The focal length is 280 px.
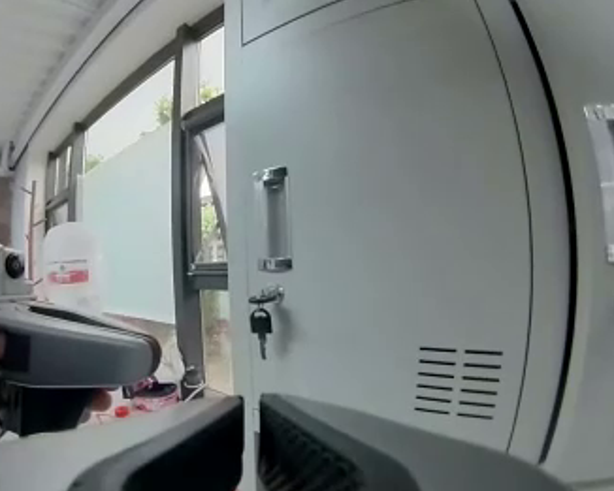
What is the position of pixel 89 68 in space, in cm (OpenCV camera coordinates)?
(-152.7, -135.6, 152.9)

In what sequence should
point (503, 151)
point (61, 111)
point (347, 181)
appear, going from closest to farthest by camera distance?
point (503, 151), point (347, 181), point (61, 111)

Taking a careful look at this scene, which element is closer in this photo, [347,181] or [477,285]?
[477,285]

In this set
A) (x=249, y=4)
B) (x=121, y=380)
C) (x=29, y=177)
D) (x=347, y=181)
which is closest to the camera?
(x=121, y=380)

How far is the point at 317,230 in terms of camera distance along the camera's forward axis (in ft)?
0.886

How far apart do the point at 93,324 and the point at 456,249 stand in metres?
0.252

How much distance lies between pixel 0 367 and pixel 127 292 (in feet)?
6.309

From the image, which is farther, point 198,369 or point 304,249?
point 198,369

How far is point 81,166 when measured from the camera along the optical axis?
2134mm

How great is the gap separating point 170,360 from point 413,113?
56.61 inches

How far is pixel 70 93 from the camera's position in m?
1.698

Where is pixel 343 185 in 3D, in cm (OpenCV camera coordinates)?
(3.4, -5.4, 25.9)

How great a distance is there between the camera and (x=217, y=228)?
136.9 centimetres

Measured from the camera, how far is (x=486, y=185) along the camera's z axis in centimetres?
20.8

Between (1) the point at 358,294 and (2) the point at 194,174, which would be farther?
(2) the point at 194,174

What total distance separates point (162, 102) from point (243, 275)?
1.830 m

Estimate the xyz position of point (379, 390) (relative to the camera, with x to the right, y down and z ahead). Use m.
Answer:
(0.068, 0.127, 0.238)

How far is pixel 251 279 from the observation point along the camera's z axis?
302 millimetres

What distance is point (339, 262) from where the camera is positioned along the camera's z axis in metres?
0.259

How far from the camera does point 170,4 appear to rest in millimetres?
1239

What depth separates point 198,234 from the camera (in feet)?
4.546

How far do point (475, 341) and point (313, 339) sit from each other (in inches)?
5.54

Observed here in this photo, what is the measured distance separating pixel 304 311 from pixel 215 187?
1.241m
